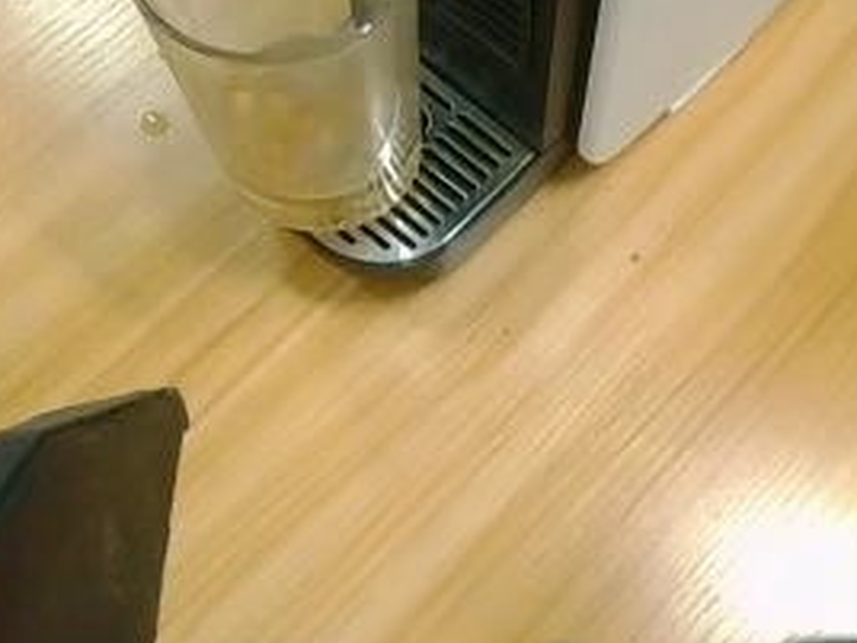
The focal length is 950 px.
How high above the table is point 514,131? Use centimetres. Its height is 2.5cm.
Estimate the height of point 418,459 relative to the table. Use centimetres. Its height is 0.0cm.
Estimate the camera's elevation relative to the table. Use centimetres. The camera is at 30.0cm.
